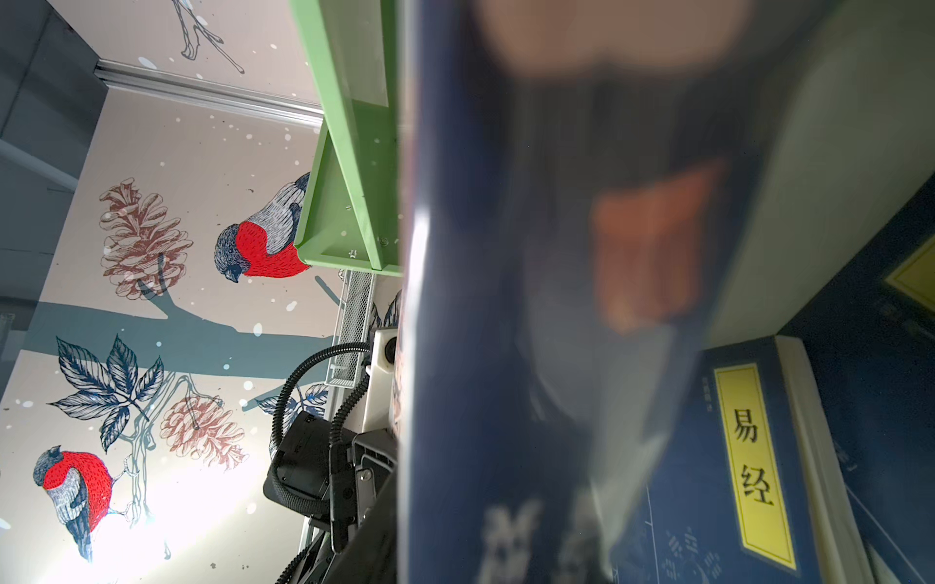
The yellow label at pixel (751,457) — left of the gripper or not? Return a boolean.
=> false
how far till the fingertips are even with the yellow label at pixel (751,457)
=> 0.060 m
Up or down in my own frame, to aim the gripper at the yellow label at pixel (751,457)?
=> down
